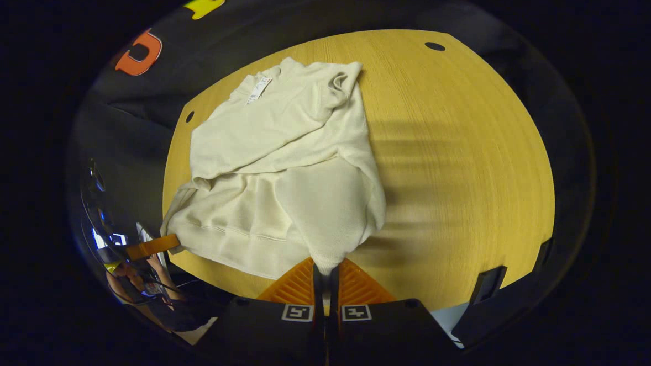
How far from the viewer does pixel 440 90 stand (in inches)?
9.75

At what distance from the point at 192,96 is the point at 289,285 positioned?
0.813 meters

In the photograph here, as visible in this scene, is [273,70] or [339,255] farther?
[273,70]

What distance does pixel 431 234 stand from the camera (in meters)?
0.219

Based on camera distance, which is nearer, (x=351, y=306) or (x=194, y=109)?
(x=351, y=306)

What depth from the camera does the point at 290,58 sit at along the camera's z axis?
37.5cm

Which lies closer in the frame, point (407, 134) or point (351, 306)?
point (351, 306)

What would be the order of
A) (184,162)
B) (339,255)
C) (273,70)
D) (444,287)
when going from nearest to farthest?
(339,255) < (444,287) < (273,70) < (184,162)

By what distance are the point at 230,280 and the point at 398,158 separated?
455mm

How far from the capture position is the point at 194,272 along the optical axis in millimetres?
355

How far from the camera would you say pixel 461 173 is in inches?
8.62

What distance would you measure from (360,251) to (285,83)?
1.428 feet

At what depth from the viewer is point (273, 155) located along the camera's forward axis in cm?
29.8

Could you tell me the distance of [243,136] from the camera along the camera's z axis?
1.074 feet

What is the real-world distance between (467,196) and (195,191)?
54.9 centimetres

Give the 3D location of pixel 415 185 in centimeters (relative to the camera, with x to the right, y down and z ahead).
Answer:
(13.7, 0.5, 24.3)

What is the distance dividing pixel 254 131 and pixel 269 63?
345 millimetres

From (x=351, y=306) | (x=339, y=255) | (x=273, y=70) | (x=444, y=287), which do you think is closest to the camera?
(x=351, y=306)

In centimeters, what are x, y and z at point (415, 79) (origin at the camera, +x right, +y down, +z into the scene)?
(18.5, -24.4, 26.9)

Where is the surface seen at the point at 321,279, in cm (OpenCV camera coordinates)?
(-0.3, 7.9, 11.0)

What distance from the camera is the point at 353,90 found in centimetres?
29.5

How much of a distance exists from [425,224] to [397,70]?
35.4cm

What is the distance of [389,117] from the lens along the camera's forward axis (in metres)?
0.276
